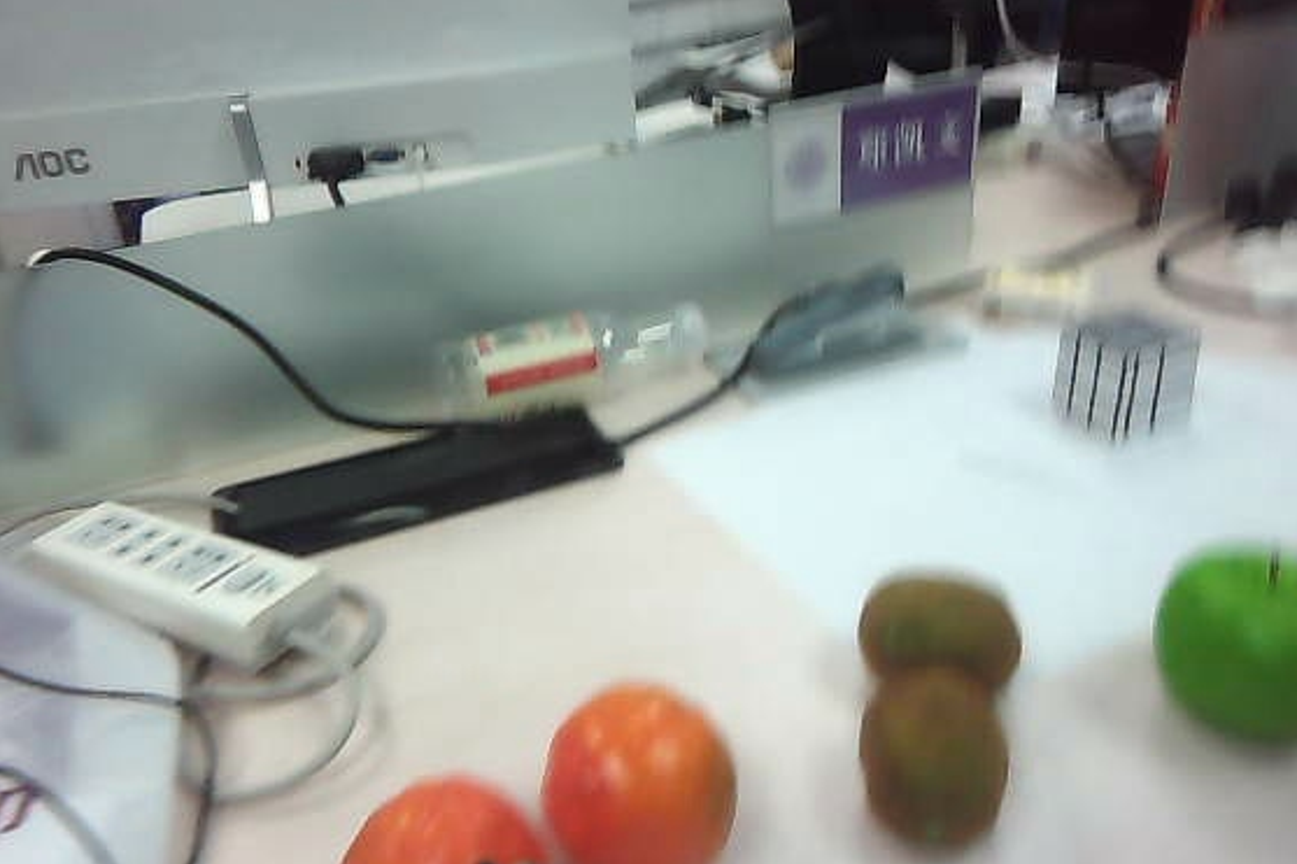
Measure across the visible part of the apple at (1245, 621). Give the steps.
Actual size ≈ 8.0 cm
Endpoints: (1245, 548), (1245, 737)
Apparent size = 737 - 548 = 189 px
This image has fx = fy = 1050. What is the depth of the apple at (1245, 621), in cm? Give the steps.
Distance = focal length × actual size / apparent size = 1050 × 8.0 / 189 = 44.4 cm
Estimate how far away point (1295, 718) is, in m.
0.430
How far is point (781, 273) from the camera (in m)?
0.847
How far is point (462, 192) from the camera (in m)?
0.734
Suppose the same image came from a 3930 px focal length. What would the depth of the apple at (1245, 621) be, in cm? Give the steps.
Distance = focal length × actual size / apparent size = 3930 × 8.0 / 189 = 166.3 cm
